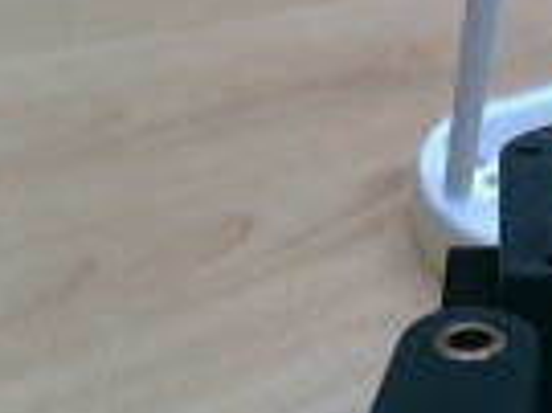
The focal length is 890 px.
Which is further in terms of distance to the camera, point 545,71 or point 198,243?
point 545,71

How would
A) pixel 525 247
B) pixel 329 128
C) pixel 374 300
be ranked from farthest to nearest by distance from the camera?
pixel 329 128, pixel 374 300, pixel 525 247

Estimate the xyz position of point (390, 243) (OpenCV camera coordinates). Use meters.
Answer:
(0.033, 0.011, 0.256)

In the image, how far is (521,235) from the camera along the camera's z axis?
0.081 meters

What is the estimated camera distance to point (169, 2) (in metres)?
0.357

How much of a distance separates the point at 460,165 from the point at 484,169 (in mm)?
34

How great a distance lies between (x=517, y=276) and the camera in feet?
0.247

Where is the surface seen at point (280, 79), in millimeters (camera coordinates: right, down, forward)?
(2, -44, 318)

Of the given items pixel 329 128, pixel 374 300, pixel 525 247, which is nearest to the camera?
pixel 525 247

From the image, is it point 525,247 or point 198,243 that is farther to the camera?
point 198,243

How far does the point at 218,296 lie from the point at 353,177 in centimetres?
6.0

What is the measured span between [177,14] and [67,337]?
0.506 ft

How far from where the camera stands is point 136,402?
222 millimetres

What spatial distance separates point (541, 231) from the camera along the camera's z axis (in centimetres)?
8.1

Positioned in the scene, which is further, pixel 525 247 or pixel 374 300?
pixel 374 300

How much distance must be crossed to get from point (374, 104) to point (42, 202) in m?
0.108

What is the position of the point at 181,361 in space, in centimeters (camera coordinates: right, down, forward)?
(-2.1, 3.7, 23.0)

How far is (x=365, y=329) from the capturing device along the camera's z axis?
0.234 meters

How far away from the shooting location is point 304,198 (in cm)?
27.2

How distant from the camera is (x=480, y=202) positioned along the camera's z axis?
22.9cm

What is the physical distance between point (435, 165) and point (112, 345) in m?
0.093

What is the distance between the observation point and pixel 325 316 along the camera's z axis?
23.8 centimetres

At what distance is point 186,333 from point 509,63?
0.164m
